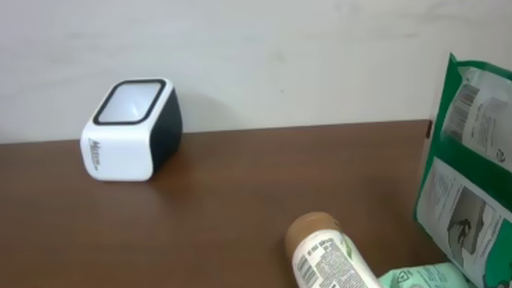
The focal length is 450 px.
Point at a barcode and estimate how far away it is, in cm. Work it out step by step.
Position in the image: (458, 110)
Opposite edges: (451, 136), (468, 85)
Apparent span = sqrt((468 - 451)^2 + (136 - 85)^2) = 54 px
True span: about 3.6 cm
Depth = focal length * true span / apparent span = 450 * 3.6 / 54 = 30.0 cm
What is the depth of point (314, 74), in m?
0.593
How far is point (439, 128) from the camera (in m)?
0.325
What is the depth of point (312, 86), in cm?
60.1
